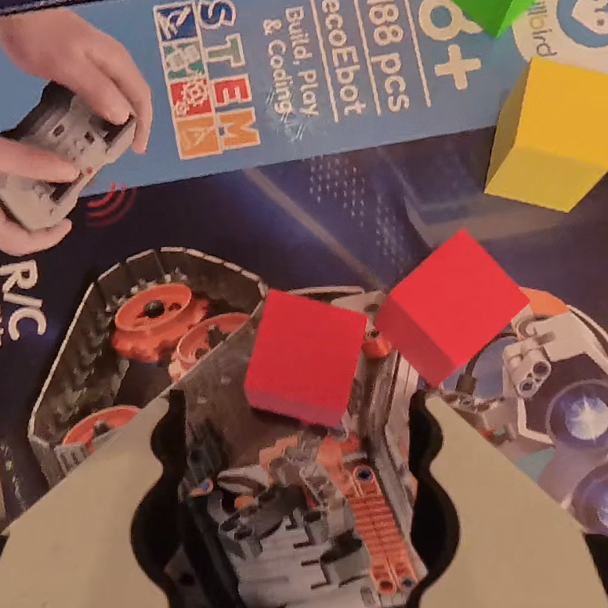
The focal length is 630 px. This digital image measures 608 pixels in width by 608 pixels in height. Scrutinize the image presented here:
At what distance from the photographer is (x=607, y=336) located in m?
0.185

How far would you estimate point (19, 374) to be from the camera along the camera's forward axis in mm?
177

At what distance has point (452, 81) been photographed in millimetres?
209

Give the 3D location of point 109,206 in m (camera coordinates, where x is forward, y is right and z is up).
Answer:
(0.193, -0.056, 0.024)

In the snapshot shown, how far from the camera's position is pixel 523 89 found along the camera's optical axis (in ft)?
0.600

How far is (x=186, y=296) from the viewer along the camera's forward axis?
18.5cm

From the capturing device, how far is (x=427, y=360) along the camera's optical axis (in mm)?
169

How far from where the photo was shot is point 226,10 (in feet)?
0.703

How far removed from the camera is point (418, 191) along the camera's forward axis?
197mm

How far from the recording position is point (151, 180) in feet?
0.643
